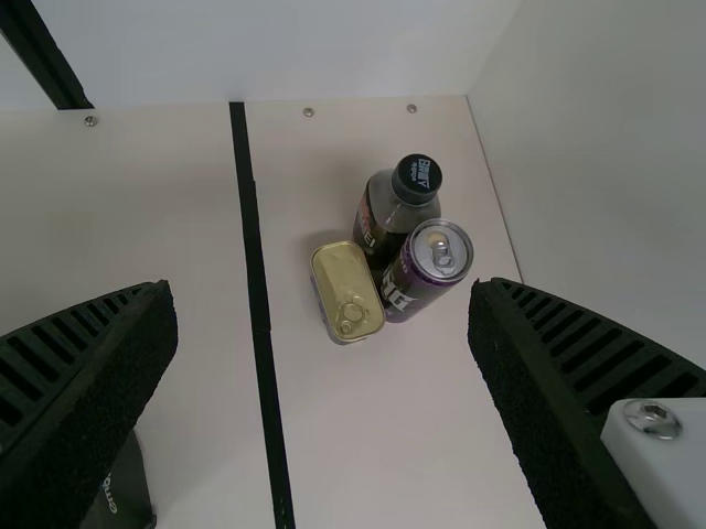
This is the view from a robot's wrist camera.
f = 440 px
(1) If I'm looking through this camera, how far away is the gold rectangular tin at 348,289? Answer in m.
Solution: approximately 0.435 m
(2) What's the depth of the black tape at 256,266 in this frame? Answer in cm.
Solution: approximately 47.7 cm
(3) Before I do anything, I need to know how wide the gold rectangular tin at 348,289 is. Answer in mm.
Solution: approximately 57 mm
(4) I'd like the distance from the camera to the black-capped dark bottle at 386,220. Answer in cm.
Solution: approximately 38.3 cm
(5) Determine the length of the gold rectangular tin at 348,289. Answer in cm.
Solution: approximately 10.2 cm
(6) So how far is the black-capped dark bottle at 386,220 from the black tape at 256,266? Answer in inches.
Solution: approximately 6.7 in
